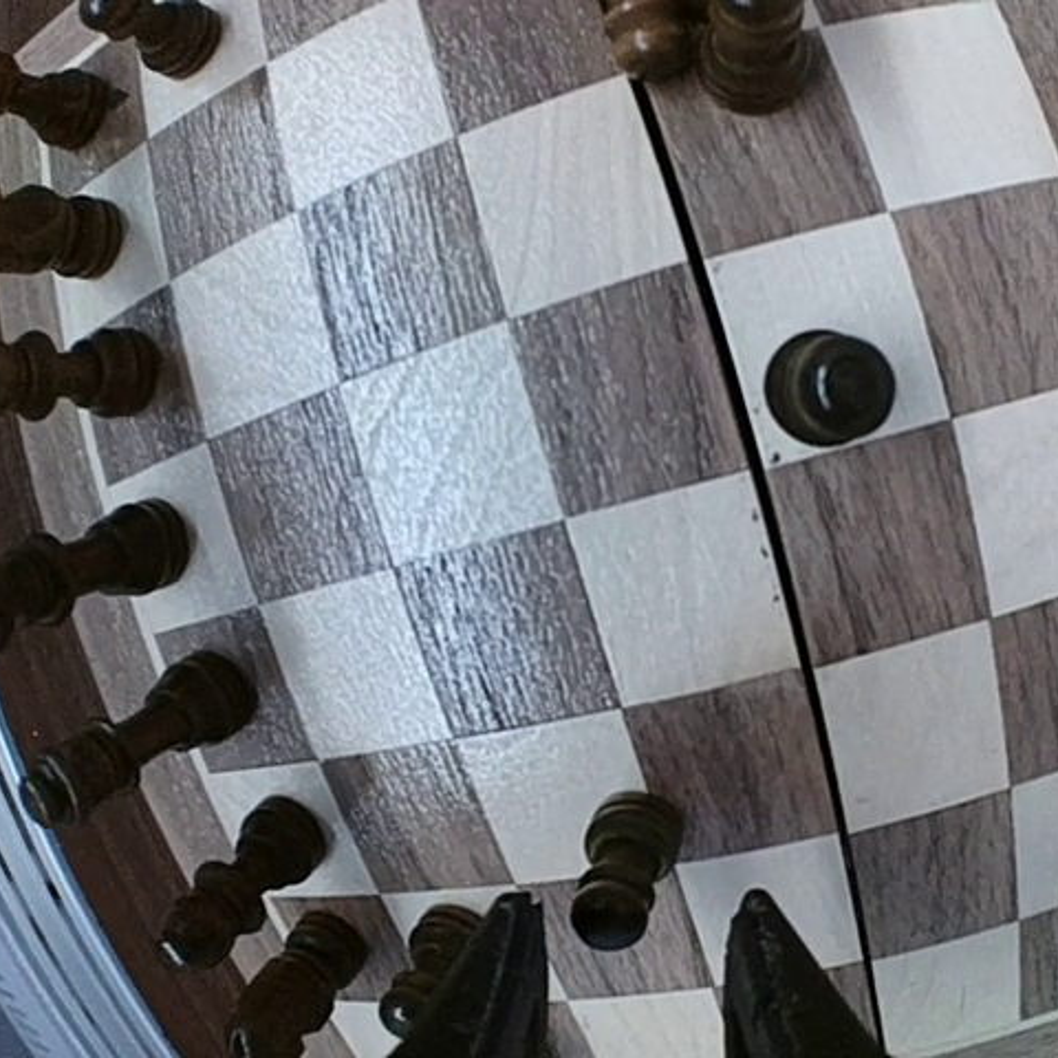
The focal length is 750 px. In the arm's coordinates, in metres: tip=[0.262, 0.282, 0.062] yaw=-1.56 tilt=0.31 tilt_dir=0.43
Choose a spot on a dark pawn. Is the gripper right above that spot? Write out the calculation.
Dark pawn: at (638, 827)
Spot straight below the gripper: (635, 919)
Error right in the image ~ -0.002 m
Error up in the image ~ 0.005 m
Image right, in the arm's axes = (cos(yaw), sin(yaw)) = (cos(-1.56), sin(-1.56)) = (0.011, -1.000)
Image up, in the arm's axes = (-sin(yaw), cos(yaw)) = (1.000, 0.011)
Move = error right * image right + error up * image up = -0.002 * (0.011, -1.000) + 0.005 * (1.000, 0.011) = (0.005, 0.002) m
Target = tip + move = (0.262, 0.282) + (0.005, 0.002) = (0.267, 0.284) m
Length of the move = sqrt(0.005**2 + 0.002**2) = 0.005 m
Lined up (within 0.02 m)? 0.005 < 0.02, so yes
